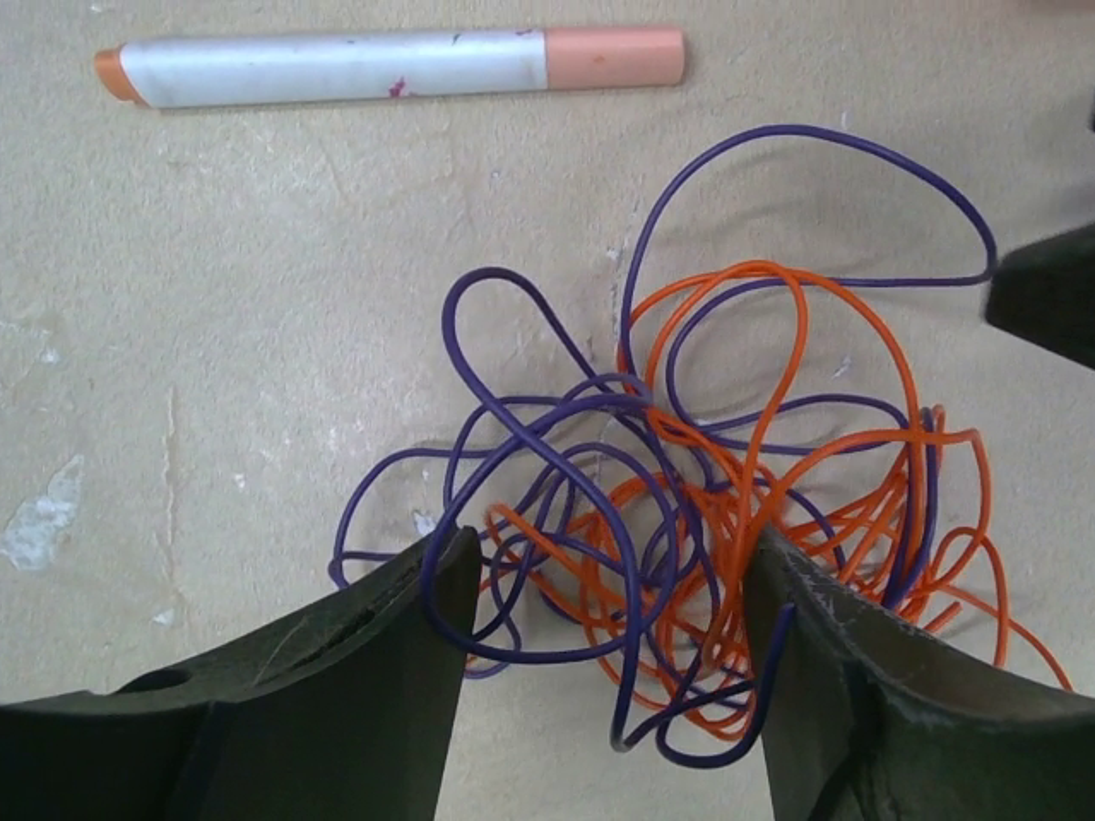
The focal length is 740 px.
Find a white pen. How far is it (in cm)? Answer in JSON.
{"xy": [183, 72], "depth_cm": 15.1}
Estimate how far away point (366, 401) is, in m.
0.171
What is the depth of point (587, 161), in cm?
17.0
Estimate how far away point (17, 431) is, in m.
0.165
